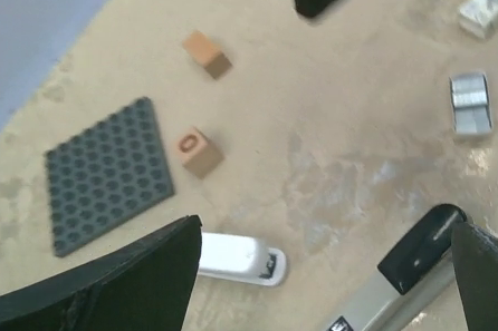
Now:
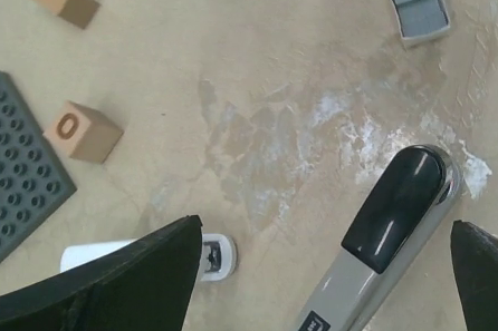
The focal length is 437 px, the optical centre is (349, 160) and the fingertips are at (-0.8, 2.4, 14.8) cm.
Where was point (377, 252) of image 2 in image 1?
[403, 278]
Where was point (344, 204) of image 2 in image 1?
[382, 248]
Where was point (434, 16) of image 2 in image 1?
[482, 121]
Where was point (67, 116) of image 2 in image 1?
[190, 136]
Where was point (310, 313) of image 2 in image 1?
[340, 318]
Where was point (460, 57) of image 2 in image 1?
[496, 155]
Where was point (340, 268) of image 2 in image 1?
[370, 285]
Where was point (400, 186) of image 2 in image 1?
[431, 230]
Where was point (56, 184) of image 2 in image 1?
[163, 185]
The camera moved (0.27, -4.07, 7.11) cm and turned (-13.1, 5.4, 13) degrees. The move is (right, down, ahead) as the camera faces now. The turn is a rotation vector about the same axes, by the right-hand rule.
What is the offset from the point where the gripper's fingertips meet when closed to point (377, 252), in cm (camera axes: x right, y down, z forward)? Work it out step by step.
Match in image 1: (403, 278)
Lens distortion: small
Without the rotation = (403, 278) rotated by (13.1, -5.4, -13) degrees = (374, 166)
Parallax in y = 166 - 252 = -86 px
Pixels from centre = 166 - 160 = 6 px
Depth = (focal length · move down - pixels from centre · move ahead) / parallax = (437 · (-4.07) - 6 · 7.11) / (-86) = (-1778.59 - 42.66) / (-86) = -1821.25 / (-86) = 21.2 cm
Right of the camera = (x - centre x) · depth / focal length = (377 - 349) · 21.2 / 437 = 1.4 cm
Down from the camera = (y - centre y) · depth / focal length = (252 - 160) · 21.2 / 437 = 4.5 cm
Offset = (right, down, depth) - fingertips = (1.4, 4.5, 21.2) - (-0.8, 2.4, 14.8) = (2.2, 2.1, 6.4) cm
Between the fingers? no
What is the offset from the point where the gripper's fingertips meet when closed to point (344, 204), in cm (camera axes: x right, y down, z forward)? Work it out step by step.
Match in image 1: (382, 248)
Lens distortion: small
Without the rotation = (382, 248) rotated by (13.1, -5.4, -13) degrees = (348, 143)
Parallax in y = 143 - 204 = -61 px
Pixels from centre = 143 - 160 = -17 px
Depth = (focal length · move down - pixels from centre · move ahead) / parallax = (437 · (-4.07) - (-17) · 7.11) / (-61) = (-1778.59 - (-120.87)) / (-61) = -1657.72 / (-61) = 27.2 cm
Right of the camera = (x - centre x) · depth / focal length = (344 - 349) · 27.2 / 437 = -0.3 cm
Down from the camera = (y - centre y) · depth / focal length = (204 - 160) · 27.2 / 437 = 2.7 cm
Offset = (right, down, depth) - fingertips = (-0.3, 2.7, 27.2) - (-0.8, 2.4, 14.8) = (0.5, 0.3, 12.4) cm
Between the fingers? no
